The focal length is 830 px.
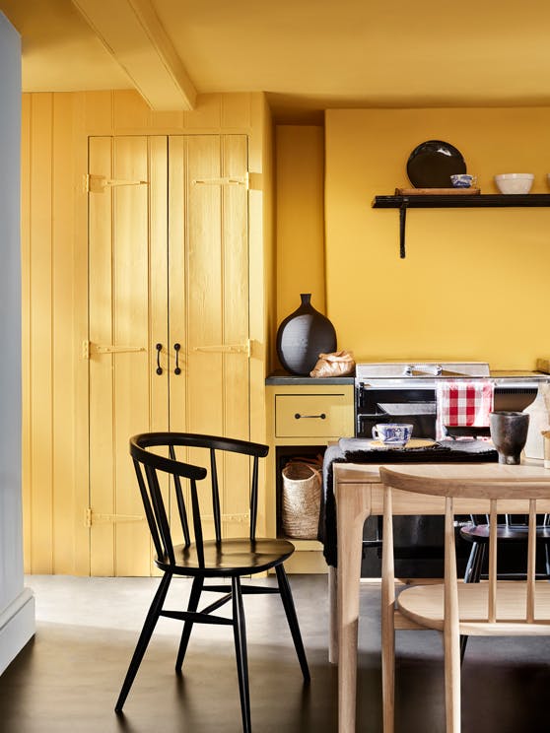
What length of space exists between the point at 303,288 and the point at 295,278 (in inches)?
3.0

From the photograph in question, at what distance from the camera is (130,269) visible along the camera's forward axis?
422cm

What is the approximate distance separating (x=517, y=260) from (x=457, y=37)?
1.54 metres

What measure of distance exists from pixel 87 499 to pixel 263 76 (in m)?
2.27

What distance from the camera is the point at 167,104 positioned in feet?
13.5

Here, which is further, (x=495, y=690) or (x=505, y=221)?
(x=505, y=221)

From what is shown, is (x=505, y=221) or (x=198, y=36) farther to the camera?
(x=505, y=221)

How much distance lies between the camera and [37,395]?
431 cm

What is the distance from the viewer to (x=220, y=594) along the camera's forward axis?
3908 millimetres

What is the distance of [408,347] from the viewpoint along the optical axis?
470cm

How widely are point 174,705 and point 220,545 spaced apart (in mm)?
528

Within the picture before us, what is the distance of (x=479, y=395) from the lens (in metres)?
4.04

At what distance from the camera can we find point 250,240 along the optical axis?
421 centimetres

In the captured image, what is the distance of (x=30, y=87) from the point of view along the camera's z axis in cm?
415

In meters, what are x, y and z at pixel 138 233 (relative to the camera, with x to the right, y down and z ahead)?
(-0.69, -0.68, 4.22)

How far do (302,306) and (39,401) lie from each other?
145cm

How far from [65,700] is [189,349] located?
6.30 feet

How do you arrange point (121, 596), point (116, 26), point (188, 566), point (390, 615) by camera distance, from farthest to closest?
point (121, 596)
point (116, 26)
point (188, 566)
point (390, 615)

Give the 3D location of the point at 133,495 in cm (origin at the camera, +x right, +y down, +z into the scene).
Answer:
(-72, 65, 423)

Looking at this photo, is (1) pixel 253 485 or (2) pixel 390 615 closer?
(2) pixel 390 615

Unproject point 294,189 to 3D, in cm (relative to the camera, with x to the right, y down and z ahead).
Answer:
(11, -104, 490)

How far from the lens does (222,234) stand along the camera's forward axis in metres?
4.21

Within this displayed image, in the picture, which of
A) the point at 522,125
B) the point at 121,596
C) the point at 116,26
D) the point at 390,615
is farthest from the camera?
the point at 522,125
